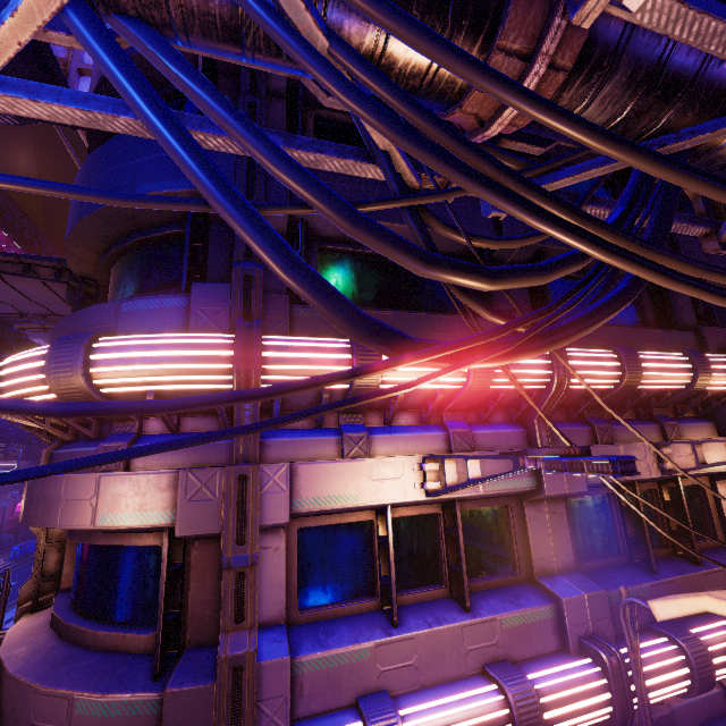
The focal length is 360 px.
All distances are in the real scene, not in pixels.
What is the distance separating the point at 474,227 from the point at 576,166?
3.24 meters

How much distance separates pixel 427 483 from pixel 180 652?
377 centimetres

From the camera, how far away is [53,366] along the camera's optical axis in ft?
14.6

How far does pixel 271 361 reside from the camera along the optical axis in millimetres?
4758

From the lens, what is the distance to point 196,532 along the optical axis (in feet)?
13.9

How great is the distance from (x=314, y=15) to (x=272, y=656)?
6.18 metres

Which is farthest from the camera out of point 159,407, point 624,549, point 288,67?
point 624,549

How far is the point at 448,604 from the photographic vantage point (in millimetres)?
5566

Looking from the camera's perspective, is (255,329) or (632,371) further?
(632,371)

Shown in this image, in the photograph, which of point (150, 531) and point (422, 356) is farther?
point (150, 531)

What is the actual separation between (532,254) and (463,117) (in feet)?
15.5

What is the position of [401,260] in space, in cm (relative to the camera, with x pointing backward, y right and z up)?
(-286, 30, 81)

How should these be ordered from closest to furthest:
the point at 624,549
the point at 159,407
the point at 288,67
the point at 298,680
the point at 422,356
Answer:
the point at 159,407 → the point at 422,356 → the point at 288,67 → the point at 298,680 → the point at 624,549

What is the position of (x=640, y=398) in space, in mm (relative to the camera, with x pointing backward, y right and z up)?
(-6992, 5342, -688)

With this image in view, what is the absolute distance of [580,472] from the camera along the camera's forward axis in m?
2.88

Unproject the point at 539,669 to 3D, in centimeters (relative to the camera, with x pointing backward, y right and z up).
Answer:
(-510, 248, -431)

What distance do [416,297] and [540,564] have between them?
5202 millimetres

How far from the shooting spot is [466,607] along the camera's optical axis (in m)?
5.39

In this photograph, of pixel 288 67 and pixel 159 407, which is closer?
pixel 159 407

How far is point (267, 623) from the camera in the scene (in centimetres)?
485

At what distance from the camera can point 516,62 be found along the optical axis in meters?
2.98

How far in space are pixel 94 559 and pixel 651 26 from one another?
27.8 feet

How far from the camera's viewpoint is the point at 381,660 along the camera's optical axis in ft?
15.6
